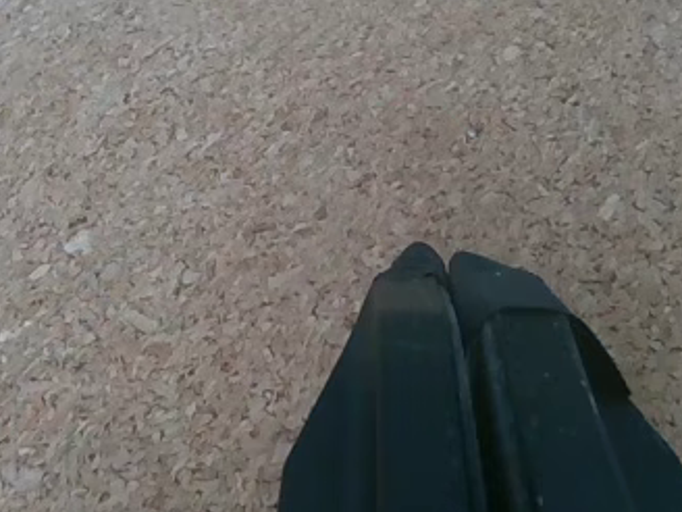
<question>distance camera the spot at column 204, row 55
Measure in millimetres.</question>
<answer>146 millimetres</answer>
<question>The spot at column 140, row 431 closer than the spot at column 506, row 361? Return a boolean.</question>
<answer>false</answer>
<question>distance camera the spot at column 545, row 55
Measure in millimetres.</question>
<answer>132 millimetres</answer>
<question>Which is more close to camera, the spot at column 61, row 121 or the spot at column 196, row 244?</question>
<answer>the spot at column 196, row 244</answer>
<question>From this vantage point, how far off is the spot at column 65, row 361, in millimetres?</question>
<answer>111 millimetres</answer>
